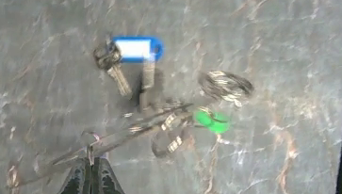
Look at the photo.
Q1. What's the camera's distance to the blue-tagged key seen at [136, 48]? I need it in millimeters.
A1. 360 mm

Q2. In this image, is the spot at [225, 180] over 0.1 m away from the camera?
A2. yes

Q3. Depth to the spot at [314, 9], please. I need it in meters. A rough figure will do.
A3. 0.40 m

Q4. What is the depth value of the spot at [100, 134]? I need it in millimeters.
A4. 346 mm

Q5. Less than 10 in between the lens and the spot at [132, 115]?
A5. no

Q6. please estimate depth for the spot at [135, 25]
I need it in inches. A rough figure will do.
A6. 14 in

